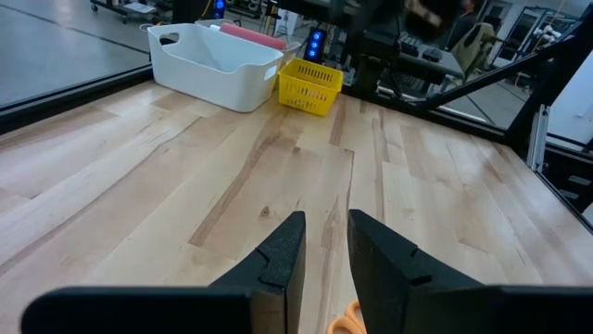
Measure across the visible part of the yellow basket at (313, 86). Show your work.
Actual size: about 10.2 cm
Opposite edges: (280, 78), (337, 95)
Size in pixels = sqrt((337 - 280)^2 + (95 - 78)^2) = 59 px
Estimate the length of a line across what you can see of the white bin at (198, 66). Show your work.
Actual size: about 20.2 cm
Opposite edges: (149, 45), (272, 86)
Size in pixels = sqrt((272 - 149)^2 + (86 - 45)^2) = 130 px
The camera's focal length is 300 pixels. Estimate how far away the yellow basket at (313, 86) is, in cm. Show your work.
Distance from the camera = focal length * actual size / size in pixels = 300 * 10.2 / 59 = 51.9 cm
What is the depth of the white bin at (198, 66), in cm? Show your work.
Distance from the camera = focal length * actual size / size in pixels = 300 * 20.2 / 130 = 46.6 cm
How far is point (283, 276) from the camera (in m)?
0.062
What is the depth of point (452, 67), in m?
1.055
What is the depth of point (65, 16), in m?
3.340
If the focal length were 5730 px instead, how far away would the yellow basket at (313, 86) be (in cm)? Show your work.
Distance from the camera = focal length * actual size / size in pixels = 5730 * 10.2 / 59 = 990.6 cm
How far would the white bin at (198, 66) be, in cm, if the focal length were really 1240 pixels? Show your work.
Distance from the camera = focal length * actual size / size in pixels = 1240 * 20.2 / 130 = 192.7 cm
